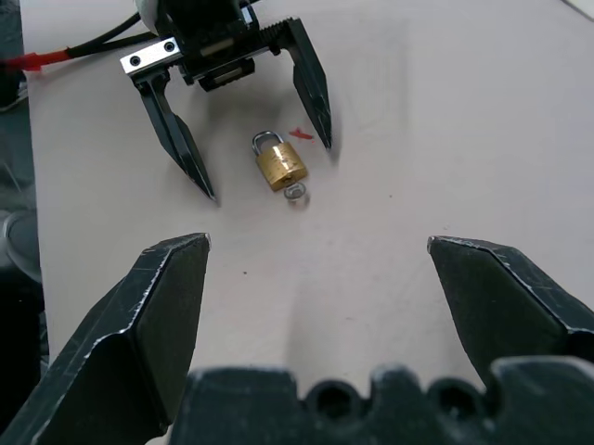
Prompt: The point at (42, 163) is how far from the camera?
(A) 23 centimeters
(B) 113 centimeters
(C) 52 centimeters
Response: (A) 23 centimeters

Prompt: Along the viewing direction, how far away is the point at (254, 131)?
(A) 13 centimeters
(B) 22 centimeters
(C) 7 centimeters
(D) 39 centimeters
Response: (B) 22 centimeters

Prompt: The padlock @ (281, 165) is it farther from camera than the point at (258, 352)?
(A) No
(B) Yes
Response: (B) Yes

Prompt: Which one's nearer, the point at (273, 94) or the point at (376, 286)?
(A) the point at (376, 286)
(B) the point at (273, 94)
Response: (A) the point at (376, 286)

